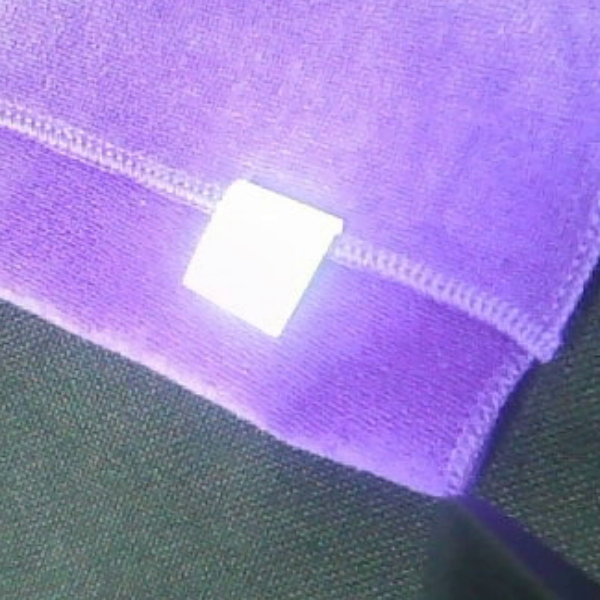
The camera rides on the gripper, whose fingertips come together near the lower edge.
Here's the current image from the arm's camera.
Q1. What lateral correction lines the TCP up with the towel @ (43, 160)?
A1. 1.1 inches left.

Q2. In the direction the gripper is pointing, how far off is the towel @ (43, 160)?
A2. 4.9 inches.

